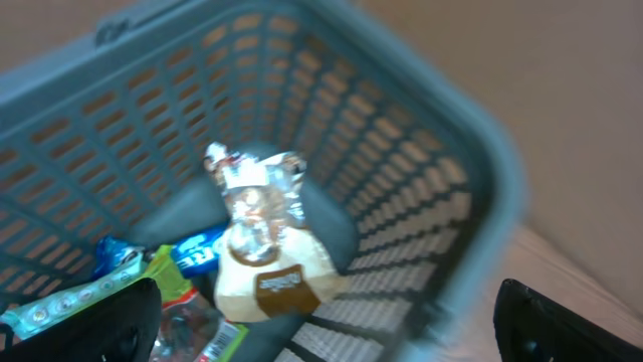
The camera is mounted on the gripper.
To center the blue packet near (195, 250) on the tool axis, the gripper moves 148 millimeters to the left and 167 millimeters down.
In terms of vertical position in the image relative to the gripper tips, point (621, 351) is further down.
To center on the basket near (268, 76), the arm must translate left.
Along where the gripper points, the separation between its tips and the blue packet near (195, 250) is 233 millimeters.
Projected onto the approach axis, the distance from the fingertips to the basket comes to 306 millimeters.
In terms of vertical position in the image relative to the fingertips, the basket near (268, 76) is further up.
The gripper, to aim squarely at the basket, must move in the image up.
